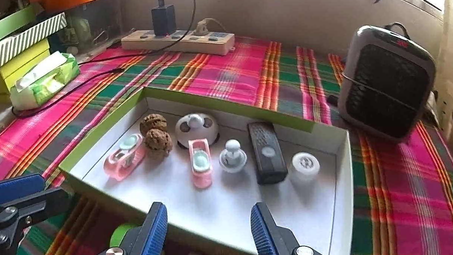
Input: Which object lies further away from the lens, the shallow box at <104, 131> or the white cylinder at <304, 167>?
Output: The shallow box
Input: the depth at the white knob at <233, 156>, in centimeters? Roughly is fine.
Output: 20 centimeters
Input: Roughly how far is the white cylinder at <304, 167> from the shallow box at <104, 131> in the actual scene, in centimeters? Roughly is fine.
Output: 20 centimeters
Input: How far would I have to move to get from the grey heater at <387, 82> to the black remote at <267, 152> in a straight line, in centimeters? Roughly is fine.
Output: 17 centimeters
